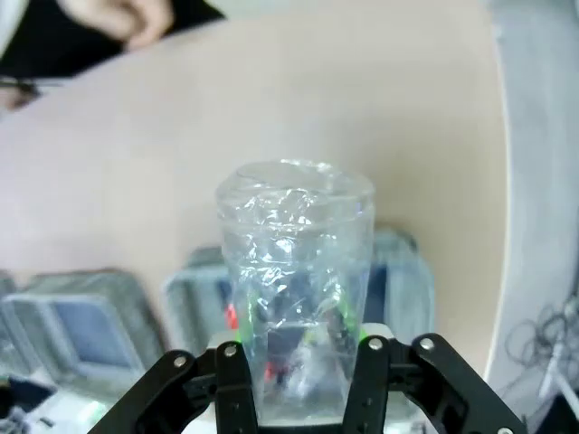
Please report the distance between the lens and the surface at (336, 156). Answer in m. Number only.
0.343
Compared with the surface at (389, 372), is the surface at (29, 349) closer to the camera? (yes/no)
no
Verify: the surface at (160, 316) has smaller depth from the camera than the surface at (498, 122). (yes/no)
no
How far from the camera would you say the surface at (426, 364) is, in m? Number only.
0.096
